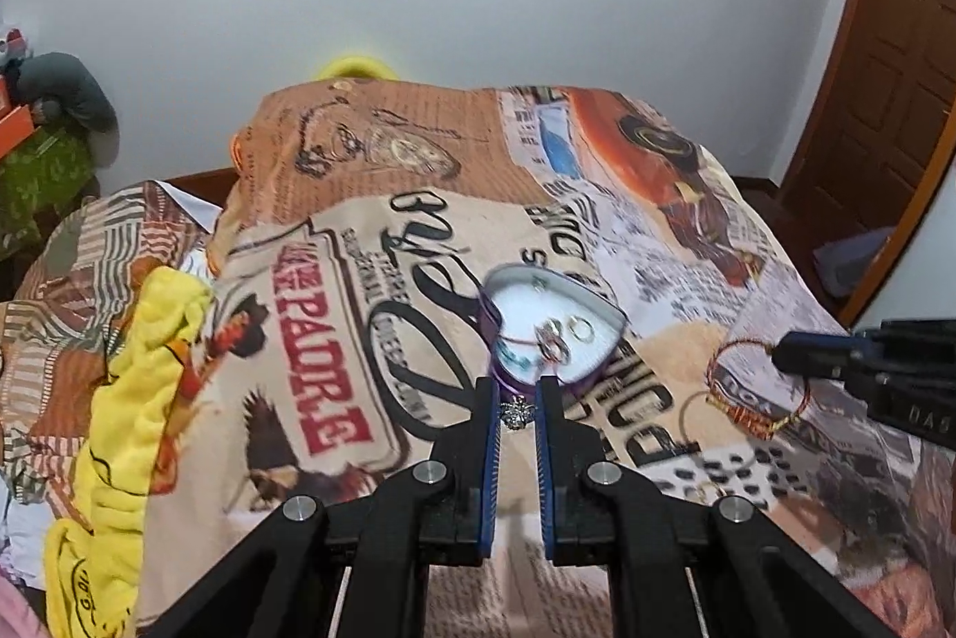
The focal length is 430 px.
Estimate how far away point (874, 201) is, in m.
1.411
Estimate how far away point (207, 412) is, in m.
0.212
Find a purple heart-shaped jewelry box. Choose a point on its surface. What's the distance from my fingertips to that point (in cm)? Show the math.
Where the fingertips would meet: at (519, 394), depth: about 13.1 cm
Purple heart-shaped jewelry box: at (543, 322), depth: about 28.7 cm
Ahead = object depth - fingertip depth = 28.7 - 13.1 = 15.6 cm
Right of the fingertips: about 1.6 cm
Down from the fingertips: about -0.8 cm
Total distance = sqrt(ahead^2 + right^2 + down^2) = sqrt(15.6^2 + 1.6^2 + (-0.8)^2) = 15.7 cm
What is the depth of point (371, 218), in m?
0.397
